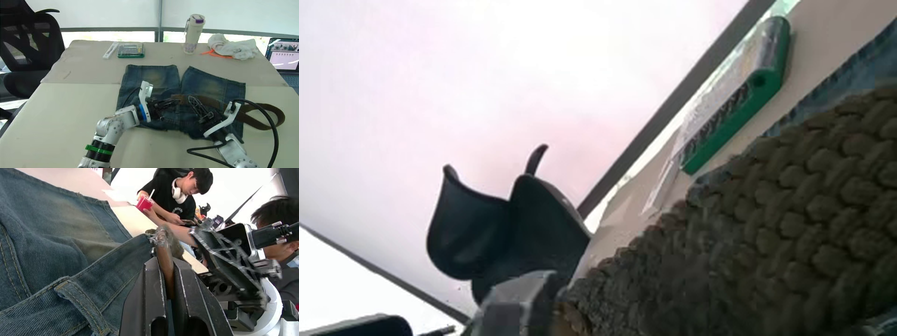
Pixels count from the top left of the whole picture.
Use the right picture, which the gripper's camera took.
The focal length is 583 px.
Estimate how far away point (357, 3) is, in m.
1.081
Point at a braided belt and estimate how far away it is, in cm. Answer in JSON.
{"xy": [851, 233], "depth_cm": 7.2}
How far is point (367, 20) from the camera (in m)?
1.098
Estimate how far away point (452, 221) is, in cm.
112.3
